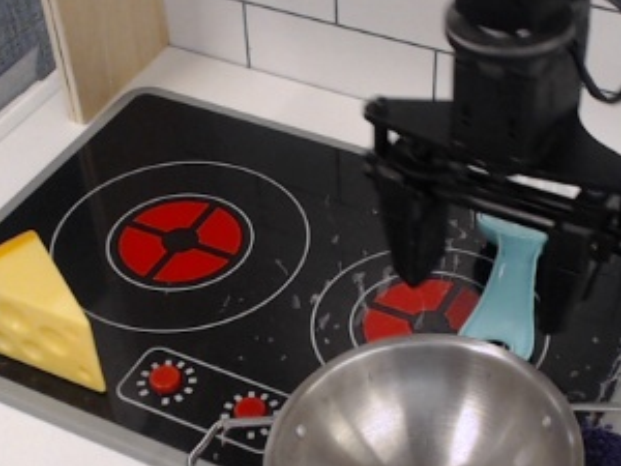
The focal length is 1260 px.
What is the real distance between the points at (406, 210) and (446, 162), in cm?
2.2
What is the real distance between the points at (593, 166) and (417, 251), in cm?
7.7
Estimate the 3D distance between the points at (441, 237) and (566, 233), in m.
0.073
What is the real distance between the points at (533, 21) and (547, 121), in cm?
4.4
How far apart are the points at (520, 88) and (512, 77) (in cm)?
0.4
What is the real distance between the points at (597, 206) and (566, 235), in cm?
1.4
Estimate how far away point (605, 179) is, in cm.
39.8
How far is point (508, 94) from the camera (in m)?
0.389
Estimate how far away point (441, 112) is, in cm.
42.9
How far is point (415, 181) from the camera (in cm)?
43.1
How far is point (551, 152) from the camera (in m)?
0.410
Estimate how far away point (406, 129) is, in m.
0.423
